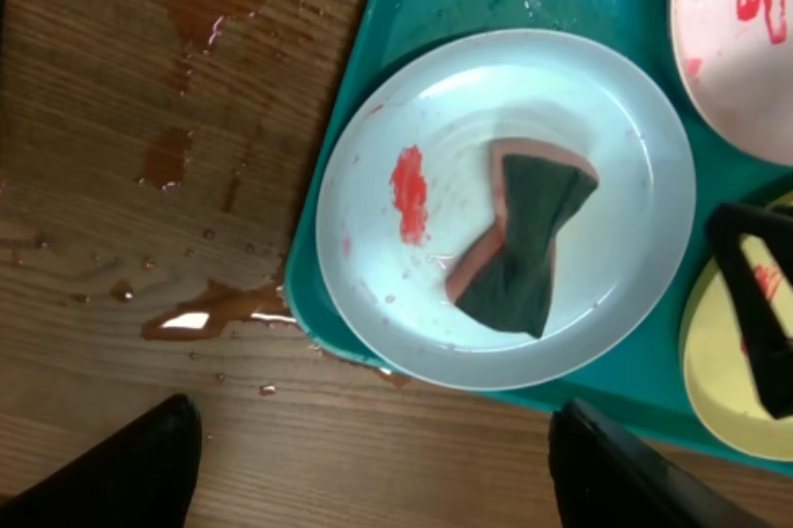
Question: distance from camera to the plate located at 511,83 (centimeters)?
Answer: around 25.0 centimeters

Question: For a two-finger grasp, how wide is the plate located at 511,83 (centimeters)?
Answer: around 18.5 centimeters

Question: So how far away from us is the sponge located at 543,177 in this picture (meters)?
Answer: around 0.242 meters

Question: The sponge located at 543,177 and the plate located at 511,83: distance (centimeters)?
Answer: around 4.8 centimeters

